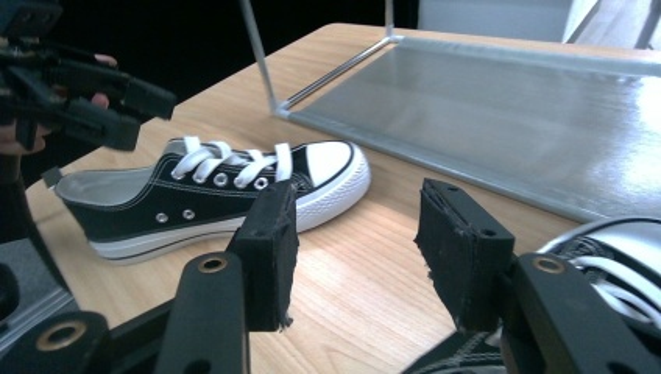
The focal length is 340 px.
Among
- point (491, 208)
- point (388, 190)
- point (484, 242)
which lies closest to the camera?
point (484, 242)

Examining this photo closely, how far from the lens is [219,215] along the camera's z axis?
27.5 centimetres

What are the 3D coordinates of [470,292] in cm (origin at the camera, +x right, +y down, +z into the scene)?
(3.1, 2.3, 7.4)

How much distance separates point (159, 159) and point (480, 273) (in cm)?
25.3

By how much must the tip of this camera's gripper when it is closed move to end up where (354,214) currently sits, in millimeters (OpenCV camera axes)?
(12, 17, 181)

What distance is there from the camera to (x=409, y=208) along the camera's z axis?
0.939 ft

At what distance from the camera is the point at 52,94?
211 millimetres

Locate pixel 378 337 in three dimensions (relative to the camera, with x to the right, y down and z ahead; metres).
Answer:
(0.030, 0.095, 0.213)

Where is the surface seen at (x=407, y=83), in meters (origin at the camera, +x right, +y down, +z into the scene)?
(0.101, -0.135, 0.442)

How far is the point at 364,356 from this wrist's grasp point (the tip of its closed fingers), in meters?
0.135

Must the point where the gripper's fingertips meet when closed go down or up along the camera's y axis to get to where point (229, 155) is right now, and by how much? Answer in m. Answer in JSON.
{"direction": "up", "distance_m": 0.032}

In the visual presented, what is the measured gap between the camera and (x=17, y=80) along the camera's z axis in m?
0.205

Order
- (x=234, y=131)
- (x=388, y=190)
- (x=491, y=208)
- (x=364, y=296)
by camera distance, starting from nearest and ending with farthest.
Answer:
1. (x=364, y=296)
2. (x=491, y=208)
3. (x=388, y=190)
4. (x=234, y=131)

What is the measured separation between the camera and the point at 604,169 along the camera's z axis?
276 mm

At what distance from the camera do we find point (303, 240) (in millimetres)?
282

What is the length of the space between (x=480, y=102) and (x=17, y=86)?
1.315 feet

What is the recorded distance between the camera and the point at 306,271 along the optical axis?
0.259 m

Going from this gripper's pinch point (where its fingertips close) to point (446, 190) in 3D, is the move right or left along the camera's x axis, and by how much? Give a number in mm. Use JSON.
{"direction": "right", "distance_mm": 24}

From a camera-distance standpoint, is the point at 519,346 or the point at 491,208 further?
the point at 491,208

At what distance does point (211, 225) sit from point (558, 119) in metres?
0.344

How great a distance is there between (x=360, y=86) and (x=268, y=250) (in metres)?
0.418

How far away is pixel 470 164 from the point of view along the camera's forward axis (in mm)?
309

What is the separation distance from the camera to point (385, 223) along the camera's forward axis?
279 mm

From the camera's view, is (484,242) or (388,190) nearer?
(484,242)

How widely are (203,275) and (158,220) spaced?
239mm

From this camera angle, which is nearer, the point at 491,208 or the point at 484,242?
the point at 484,242

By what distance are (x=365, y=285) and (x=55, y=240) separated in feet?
1.055
